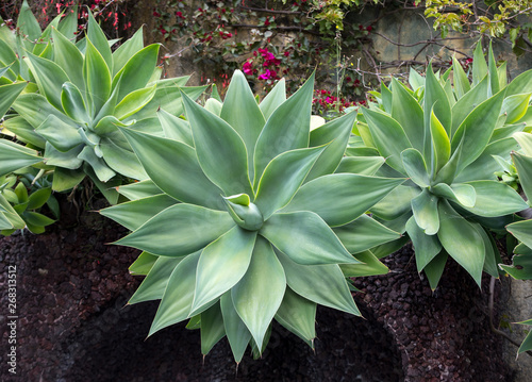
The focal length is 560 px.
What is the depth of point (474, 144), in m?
2.091
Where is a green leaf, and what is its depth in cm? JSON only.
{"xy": [179, 230], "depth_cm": 179.7}
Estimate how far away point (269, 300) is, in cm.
170.3
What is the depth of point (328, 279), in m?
1.793
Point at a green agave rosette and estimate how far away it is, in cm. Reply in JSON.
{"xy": [248, 216], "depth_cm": 178.9}
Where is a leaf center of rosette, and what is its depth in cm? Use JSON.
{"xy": [244, 212], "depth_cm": 176.8}
